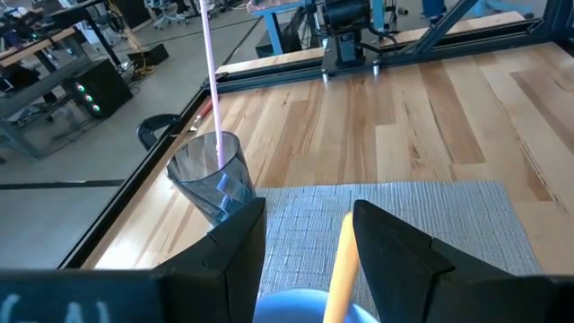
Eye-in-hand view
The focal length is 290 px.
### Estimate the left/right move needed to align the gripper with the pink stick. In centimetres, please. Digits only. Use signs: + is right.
-10.0

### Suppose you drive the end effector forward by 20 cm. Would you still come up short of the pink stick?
yes

